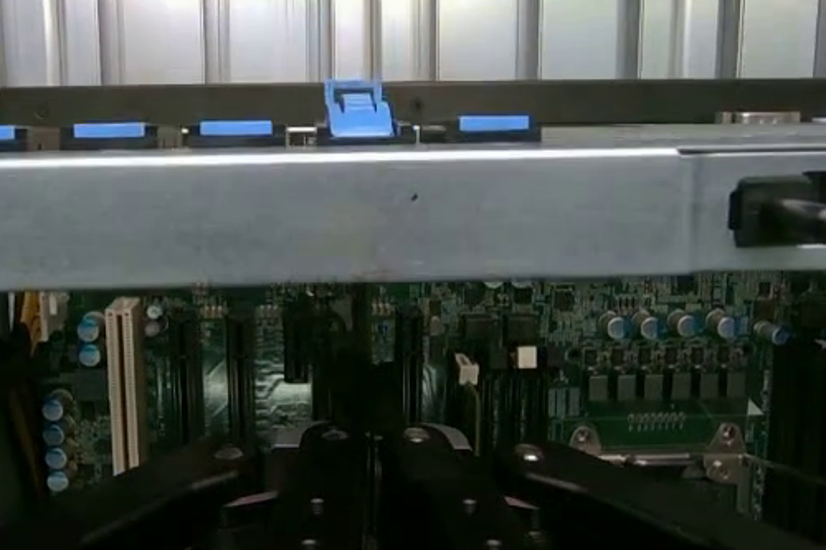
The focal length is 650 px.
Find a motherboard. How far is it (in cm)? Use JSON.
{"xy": [645, 374], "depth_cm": 24.3}
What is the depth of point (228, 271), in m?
0.08
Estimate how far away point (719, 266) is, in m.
0.09
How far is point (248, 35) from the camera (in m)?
0.25
